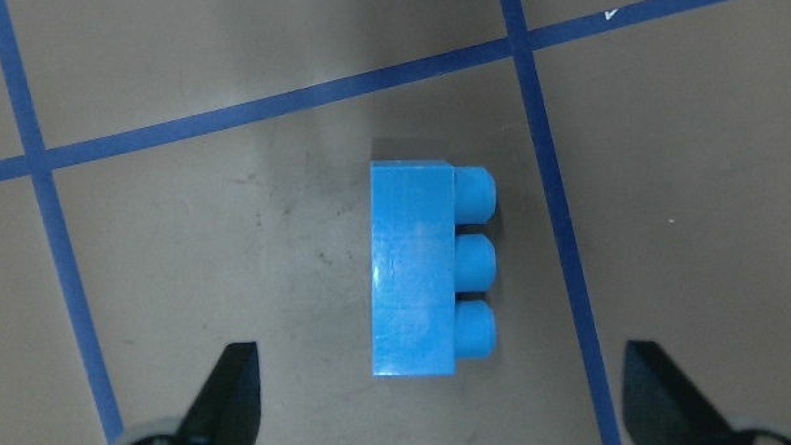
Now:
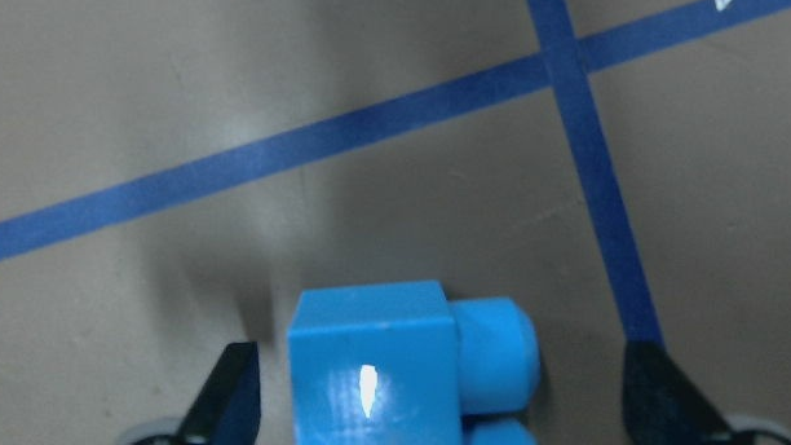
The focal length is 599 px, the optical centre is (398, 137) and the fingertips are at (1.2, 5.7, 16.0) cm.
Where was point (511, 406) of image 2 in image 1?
[479, 222]
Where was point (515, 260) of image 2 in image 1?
[487, 151]
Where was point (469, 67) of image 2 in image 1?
[468, 43]
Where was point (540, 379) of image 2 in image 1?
[496, 211]
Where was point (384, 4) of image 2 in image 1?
[424, 5]
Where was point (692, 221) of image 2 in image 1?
[585, 137]
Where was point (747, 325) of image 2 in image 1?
[614, 197]
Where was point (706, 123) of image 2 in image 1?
[596, 82]
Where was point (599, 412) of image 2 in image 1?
[529, 240]
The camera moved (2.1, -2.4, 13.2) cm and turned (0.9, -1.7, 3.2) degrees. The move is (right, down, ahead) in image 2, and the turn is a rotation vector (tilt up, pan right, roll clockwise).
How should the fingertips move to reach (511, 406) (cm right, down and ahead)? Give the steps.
Match in image 1: (479, 222)
Lens distortion: small
With the camera's turn undone = (479, 222) rotated by (-0.9, 1.7, -3.2) degrees = (502, 227)
Shift in y = 227 - 406 = -179 px
Pixels from centre = 227 - 137 = 90 px
Depth = (focal length × move down - pixels from centre × move ahead) / shift = (599 × (-2.4) - 90 × 13.2) / (-179) = (-1437.6 - 1188) / (-179) = -2625.6 / (-179) = 14.7 cm
Right of the camera = (x - centre x) × depth / focal length = (511 - 398) × 14.7 / 599 = 2.8 cm
Down from the camera = (y - centre y) × depth / focal length = (406 - 137) × 14.7 / 599 = 6.6 cm
From the fingertips = (right, down, depth) - fingertips = (2.8, 6.6, 14.7) - (1.2, 5.7, 16.0) = (1.6, 0.9, -1.3) cm
Between the fingers? yes
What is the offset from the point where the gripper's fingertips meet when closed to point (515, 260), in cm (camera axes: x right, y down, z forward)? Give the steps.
Match in image 1: (487, 151)
Lens distortion: small
With the camera's turn undone = (487, 151) rotated by (-0.9, 1.7, -3.2) degrees = (506, 155)
Shift in y = 155 - 260 = -105 px
Pixels from centre = 155 - 137 = 18 px
Depth = (focal length × move down - pixels from centre × move ahead) / shift = (599 × (-2.4) - 18 × 13.2) / (-105) = (-1437.6 - 237.6) / (-105) = -1675.2 / (-105) = 16.0 cm
Right of the camera = (x - centre x) × depth / focal length = (515 - 398) × 16.0 / 599 = 3.1 cm
Down from the camera = (y - centre y) × depth / focal length = (260 - 137) × 16.0 / 599 = 3.3 cm
From the fingertips = (right, down, depth) - fingertips = (3.1, 3.3, 16.0) - (1.2, 5.7, 16.0) = (1.9, -2.4, 0.0) cm
Between the fingers? no
